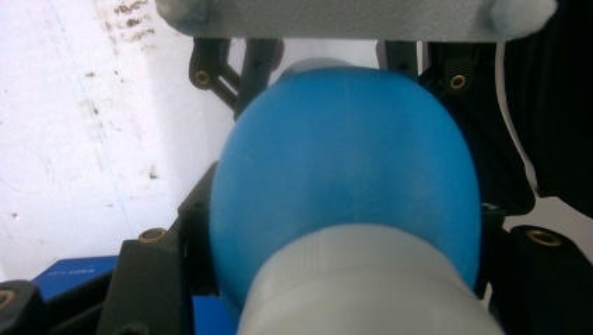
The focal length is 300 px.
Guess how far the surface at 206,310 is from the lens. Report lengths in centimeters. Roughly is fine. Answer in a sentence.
The distance between the lens and the surface at 206,310 is 23 centimetres.
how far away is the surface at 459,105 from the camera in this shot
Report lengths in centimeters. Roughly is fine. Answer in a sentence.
In camera coordinates, the surface at 459,105 has a depth of 37 centimetres.
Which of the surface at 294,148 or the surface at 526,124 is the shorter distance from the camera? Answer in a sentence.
Of the surface at 294,148 and the surface at 526,124, the camera is closer to the surface at 294,148.
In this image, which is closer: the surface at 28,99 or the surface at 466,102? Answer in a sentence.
Comparing the surface at 28,99 with the surface at 466,102, the nearer to the camera is the surface at 28,99.
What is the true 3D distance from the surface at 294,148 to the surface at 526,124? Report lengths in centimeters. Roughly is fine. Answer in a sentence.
The actual distance between the surface at 294,148 and the surface at 526,124 is close to 40 centimetres.
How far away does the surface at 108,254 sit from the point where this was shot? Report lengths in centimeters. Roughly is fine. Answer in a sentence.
The surface at 108,254 is at a depth of 32 centimetres.
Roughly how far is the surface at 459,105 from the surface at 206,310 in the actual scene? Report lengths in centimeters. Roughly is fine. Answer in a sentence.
The direct distance between the surface at 459,105 and the surface at 206,310 works out to 36 centimetres.
